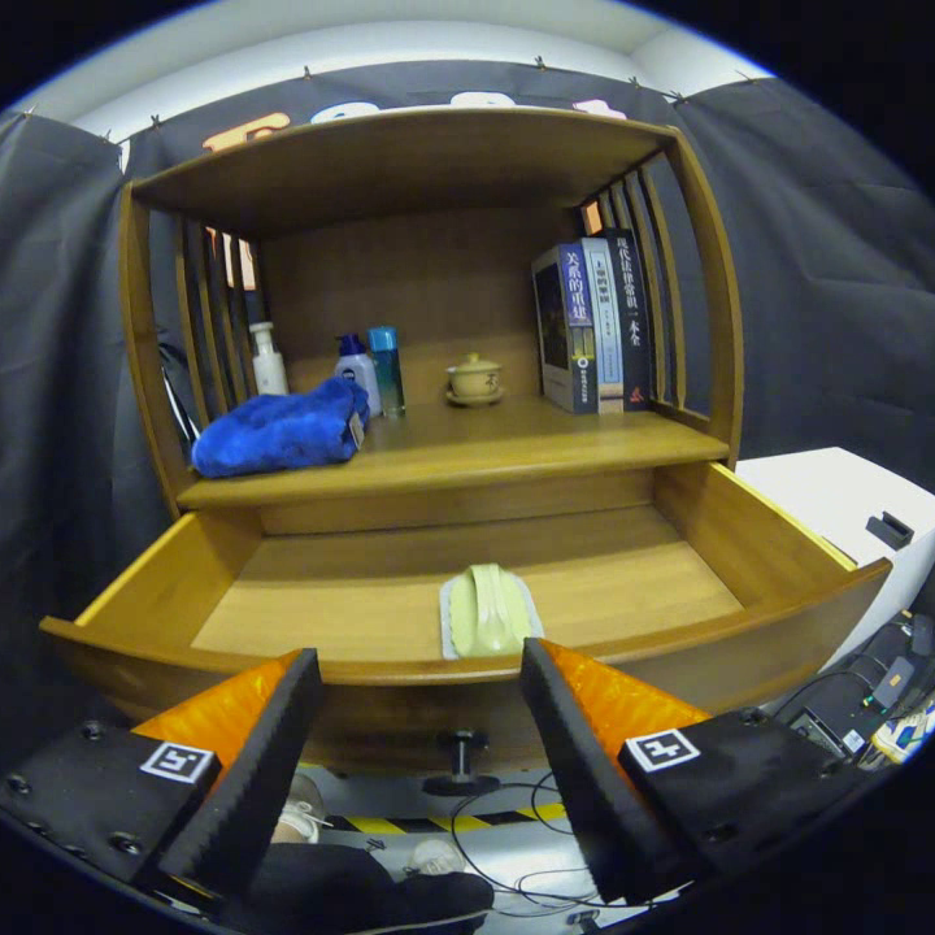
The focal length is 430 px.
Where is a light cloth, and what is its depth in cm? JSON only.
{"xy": [488, 610], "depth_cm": 31.3}
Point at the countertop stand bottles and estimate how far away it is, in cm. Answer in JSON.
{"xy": [368, 372], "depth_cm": 59.3}
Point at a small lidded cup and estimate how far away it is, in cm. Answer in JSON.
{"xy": [474, 379], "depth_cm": 58.5}
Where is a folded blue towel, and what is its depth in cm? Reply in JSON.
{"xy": [281, 431], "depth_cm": 39.2}
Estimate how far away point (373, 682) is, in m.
0.16
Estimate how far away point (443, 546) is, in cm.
46.1
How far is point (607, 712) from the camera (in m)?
0.09
